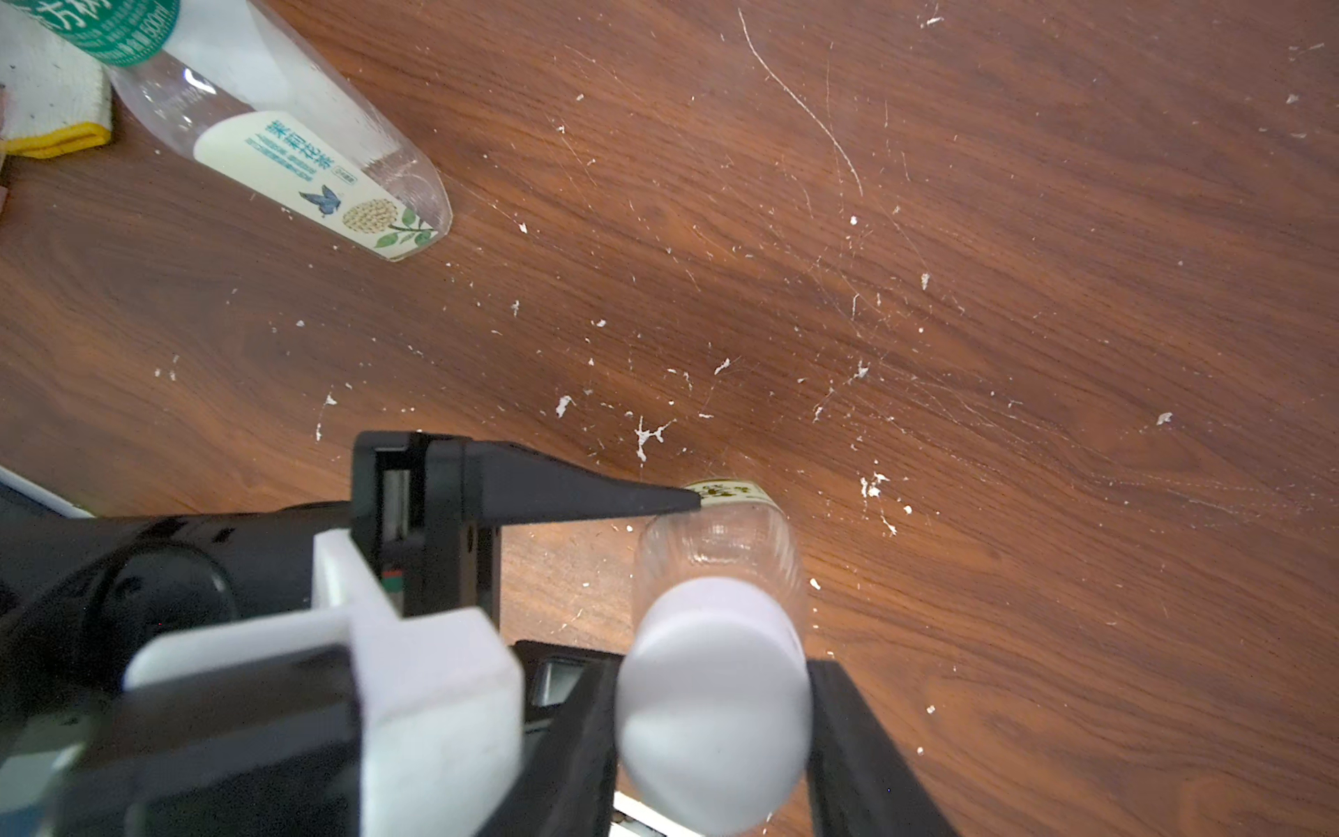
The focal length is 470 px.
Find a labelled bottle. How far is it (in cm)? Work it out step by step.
Location: (713, 707)
Opposite edges: (626, 657), (804, 657)
Size in pixels = 804 - 626 = 178 px
Real size ≈ 3.4 cm
Distance = focal length × real size / size in pixels = 470 × 3.4 / 178 = 9.0 cm
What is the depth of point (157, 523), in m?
0.130
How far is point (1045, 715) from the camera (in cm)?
29.1
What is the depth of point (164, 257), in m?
0.323
